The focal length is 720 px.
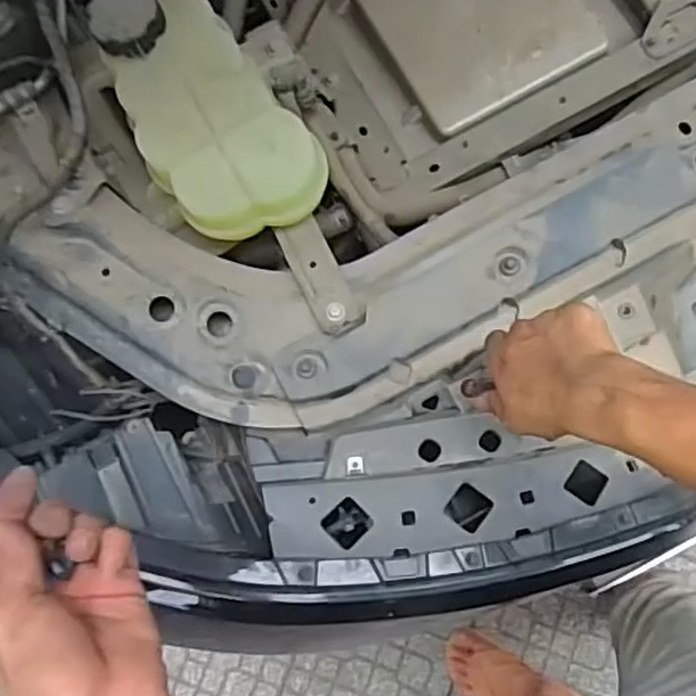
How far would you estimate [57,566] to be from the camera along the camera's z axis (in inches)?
16.39

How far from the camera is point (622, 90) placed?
2.535ft

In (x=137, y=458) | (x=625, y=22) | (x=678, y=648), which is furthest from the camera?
(x=625, y=22)

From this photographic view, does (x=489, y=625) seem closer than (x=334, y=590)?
No

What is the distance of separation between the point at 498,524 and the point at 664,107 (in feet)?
1.41

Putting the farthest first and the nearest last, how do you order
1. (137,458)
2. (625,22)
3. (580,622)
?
(580,622) > (625,22) > (137,458)

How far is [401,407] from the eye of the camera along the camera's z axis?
67.7cm

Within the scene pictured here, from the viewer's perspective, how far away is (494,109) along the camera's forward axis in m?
0.81

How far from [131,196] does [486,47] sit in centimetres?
42.9

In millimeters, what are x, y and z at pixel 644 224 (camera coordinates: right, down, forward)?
(275, -113, 652)

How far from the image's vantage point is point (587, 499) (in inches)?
28.35

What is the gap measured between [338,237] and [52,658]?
507 mm

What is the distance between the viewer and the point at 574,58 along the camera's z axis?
802mm

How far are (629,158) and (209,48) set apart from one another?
39.6 centimetres

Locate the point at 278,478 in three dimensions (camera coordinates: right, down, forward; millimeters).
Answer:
(-64, 125, 689)

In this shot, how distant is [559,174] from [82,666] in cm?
54.9

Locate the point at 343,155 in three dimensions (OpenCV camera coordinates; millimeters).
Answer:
(-2, -187, 719)

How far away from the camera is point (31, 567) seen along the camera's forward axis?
1.301ft

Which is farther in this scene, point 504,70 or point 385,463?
point 504,70

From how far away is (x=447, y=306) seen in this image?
64.6 cm

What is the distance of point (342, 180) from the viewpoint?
0.69 meters

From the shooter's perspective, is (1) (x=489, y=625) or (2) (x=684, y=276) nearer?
(2) (x=684, y=276)

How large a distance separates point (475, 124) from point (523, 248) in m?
0.21
